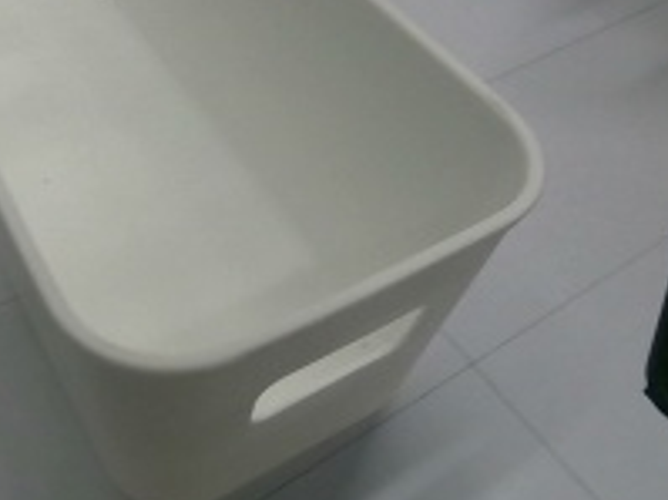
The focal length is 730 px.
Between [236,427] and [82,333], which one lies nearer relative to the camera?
[82,333]

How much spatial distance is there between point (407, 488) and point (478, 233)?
9.7 cm

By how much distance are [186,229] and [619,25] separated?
0.737ft

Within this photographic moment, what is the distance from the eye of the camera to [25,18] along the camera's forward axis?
0.289 meters

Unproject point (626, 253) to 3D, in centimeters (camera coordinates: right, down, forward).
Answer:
(9.9, 0.2, 26.4)

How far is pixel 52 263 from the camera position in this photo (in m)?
0.221

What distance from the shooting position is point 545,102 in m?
0.307

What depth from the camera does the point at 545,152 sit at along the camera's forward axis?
0.948ft

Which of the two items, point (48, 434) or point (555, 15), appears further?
point (555, 15)

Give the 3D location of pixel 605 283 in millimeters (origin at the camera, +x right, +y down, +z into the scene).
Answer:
(89, 12, 254)

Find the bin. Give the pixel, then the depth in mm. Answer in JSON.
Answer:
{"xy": [203, 203], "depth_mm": 244}

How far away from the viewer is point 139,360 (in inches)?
4.05

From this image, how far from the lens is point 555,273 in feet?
0.833

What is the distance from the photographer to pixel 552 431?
8.55 inches

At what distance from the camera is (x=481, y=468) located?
0.207 metres

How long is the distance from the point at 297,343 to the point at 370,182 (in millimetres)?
85

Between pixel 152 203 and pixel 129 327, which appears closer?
pixel 129 327
